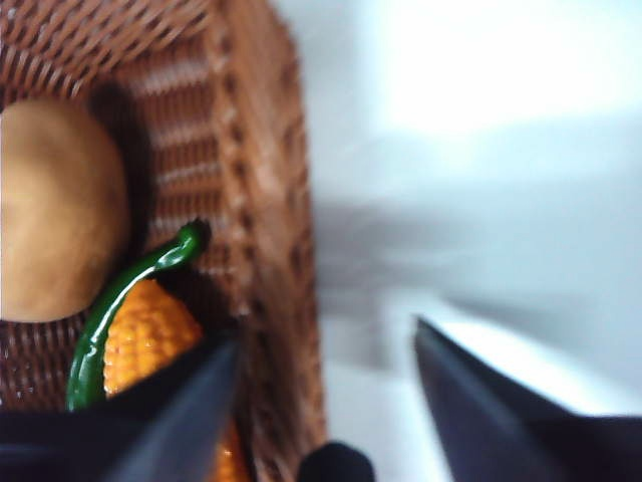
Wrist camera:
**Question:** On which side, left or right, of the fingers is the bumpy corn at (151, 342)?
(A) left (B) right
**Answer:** A

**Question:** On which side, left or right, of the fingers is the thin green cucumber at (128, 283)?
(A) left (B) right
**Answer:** A

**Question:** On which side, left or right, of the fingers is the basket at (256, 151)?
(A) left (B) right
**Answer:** A

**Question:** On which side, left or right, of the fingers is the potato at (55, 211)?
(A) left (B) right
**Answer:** A

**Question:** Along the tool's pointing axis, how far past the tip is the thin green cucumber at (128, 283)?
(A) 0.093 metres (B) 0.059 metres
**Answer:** B

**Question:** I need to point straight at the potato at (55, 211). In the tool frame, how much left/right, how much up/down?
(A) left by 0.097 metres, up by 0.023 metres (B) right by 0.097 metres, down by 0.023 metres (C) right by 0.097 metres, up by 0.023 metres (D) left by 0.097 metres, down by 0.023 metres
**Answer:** A

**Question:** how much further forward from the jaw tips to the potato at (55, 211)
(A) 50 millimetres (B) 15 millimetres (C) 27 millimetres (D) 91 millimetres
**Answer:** A

